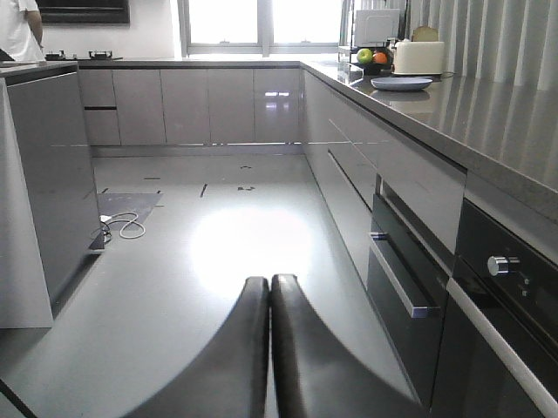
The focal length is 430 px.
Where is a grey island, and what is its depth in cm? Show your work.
Location: (53, 175)
Edges: (51, 63), (51, 325)
Size in the image = 325 - 63 = 262 px
Real size: about 98.9 cm
Depth = focal length * real size / size in the image = 430 * 98.9 / 262 = 162.3 cm
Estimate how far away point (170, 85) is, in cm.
375.1
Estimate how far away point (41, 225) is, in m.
1.560
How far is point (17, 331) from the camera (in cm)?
158.9
